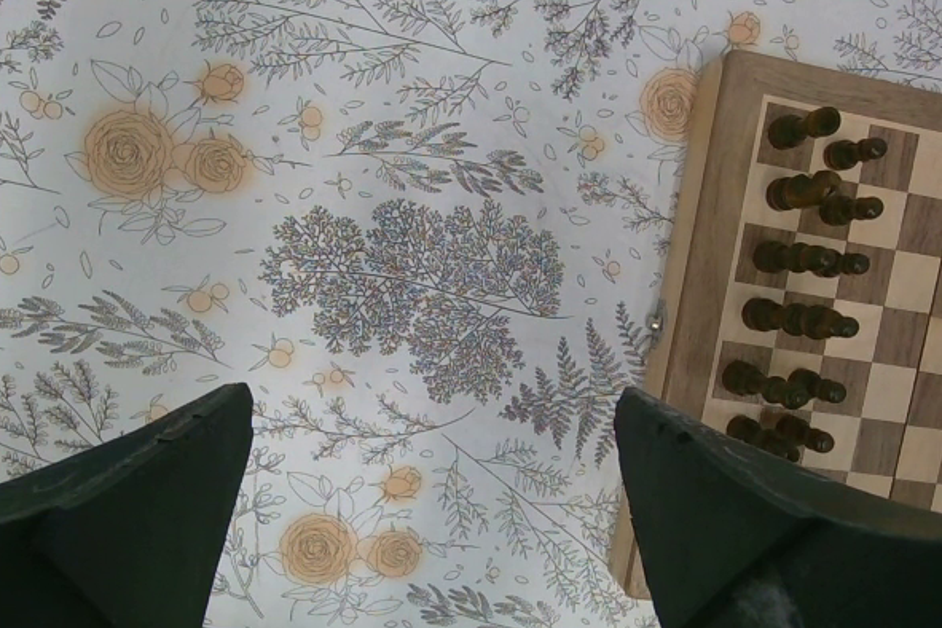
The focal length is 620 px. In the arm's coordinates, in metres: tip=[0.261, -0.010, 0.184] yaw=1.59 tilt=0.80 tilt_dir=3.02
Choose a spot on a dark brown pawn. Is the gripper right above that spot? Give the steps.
Dark brown pawn: pixel (794, 192)
Spot straight below the gripper: (384, 329)
Gap right in the picture ~ 0.193 m
Gap up in the picture ~ 0.070 m
Picture right, in the arm's axes = (cos(yaw), sin(yaw)) = (cos(1.59), sin(1.59)) = (-0.019, 1.000)
Picture up, in the arm's axes = (-sin(yaw), cos(yaw)) = (-1.000, -0.019)
Move = gap right * picture right + gap up * picture up = 0.193 * (-0.019, 1.000) + 0.070 * (-1.000, -0.019) = (-0.074, 0.192) m
New position = tip + move = (0.261, -0.010) + (-0.074, 0.192) = (0.187, 0.182) m
Distance to move = sqrt((-0.074)**2 + 0.192**2) = 0.206 m
Lined up (within 0.02 m)? 0.206 >= 0.02, so no
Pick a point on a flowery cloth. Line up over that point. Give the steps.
Flowery cloth: pixel (351, 171)
Spot straight below the gripper: (384, 329)
Gap right in the picture ~ -0.017 m
Gap up in the picture ~ 0.080 m
Picture right, in the arm's axes = (cos(yaw), sin(yaw)) = (cos(1.59), sin(1.59)) = (-0.019, 1.000)
Picture up, in the arm's axes = (-sin(yaw), cos(yaw)) = (-1.000, -0.019)
Move = gap right * picture right + gap up * picture up = -0.017 * (-0.019, 1.000) + 0.080 * (-1.000, -0.019) = (-0.080, -0.019) m
New position = tip + move = (0.261, -0.010) + (-0.080, -0.019) = (0.181, -0.029) m
Distance to move = sqrt((-0.080)**2 + (-0.019)**2) = 0.082 m
Lined up to begin with (within 0.02 m)? 0.082 >= 0.02, so no
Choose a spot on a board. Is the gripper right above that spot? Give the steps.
Board: pixel (887, 429)
Spot straight below the gripper: (384, 329)
Gap right in the picture ~ 0.275 m
Gap up in the picture ~ -0.054 m
Picture right, in the arm's axes = (cos(yaw), sin(yaw)) = (cos(1.59), sin(1.59)) = (-0.019, 1.000)
Picture up, in the arm's axes = (-sin(yaw), cos(yaw)) = (-1.000, -0.019)
Move = gap right * picture right + gap up * picture up = 0.275 * (-0.019, 1.000) + (-0.054) * (-1.000, -0.019) = (0.049, 0.276) m
New position = tip + move = (0.261, -0.010) + (0.049, 0.276) = (0.310, 0.266) m
Distance to move = sqrt(0.049**2 + 0.276**2) = 0.280 m
Lined up (within 0.02 m)? 0.280 >= 0.02, so no
